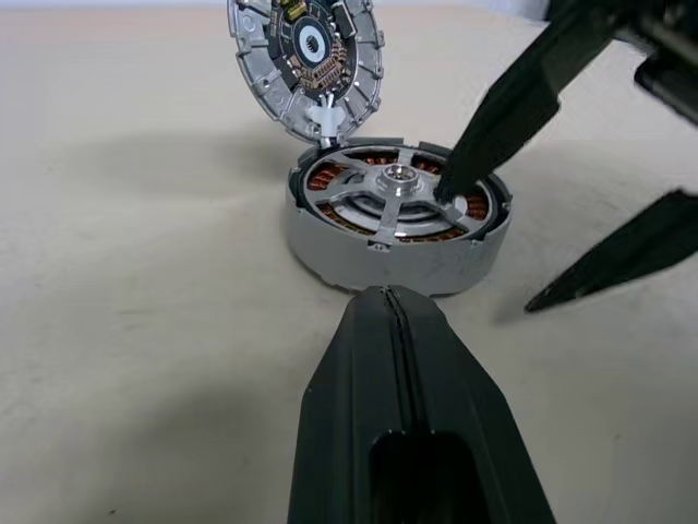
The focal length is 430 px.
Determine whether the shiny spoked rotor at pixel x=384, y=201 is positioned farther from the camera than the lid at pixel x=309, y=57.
No.
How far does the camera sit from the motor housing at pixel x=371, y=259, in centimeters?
About 14.9 cm.
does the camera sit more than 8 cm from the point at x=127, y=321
Yes.
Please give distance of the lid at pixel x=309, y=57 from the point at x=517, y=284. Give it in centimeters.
About 13.6 cm.
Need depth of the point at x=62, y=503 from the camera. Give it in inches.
About 4.0 in.
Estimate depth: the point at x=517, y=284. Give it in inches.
About 6.8 in.
